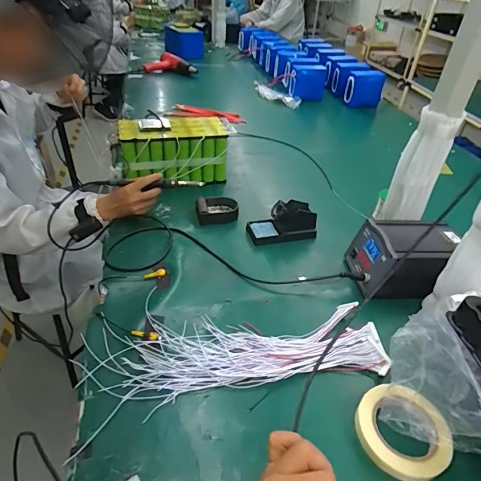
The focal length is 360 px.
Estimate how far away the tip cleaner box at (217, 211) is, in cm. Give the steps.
Opposite edges: (195, 211), (238, 211)
True size ≈ 10.6 cm
Size in pixels = 238 - 195 = 43 px
Distance = focal length · true size / size in pixels = 360 · 10.6 / 43 = 88.7 cm
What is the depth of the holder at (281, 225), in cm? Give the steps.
Opposite edges: (246, 226), (316, 217)
True size ≈ 16.4 cm
Size in pixels = √((316 - 246)² + (226 - 217)²) = 71 px
Distance = focal length · true size / size in pixels = 360 · 16.4 / 71 = 83.2 cm
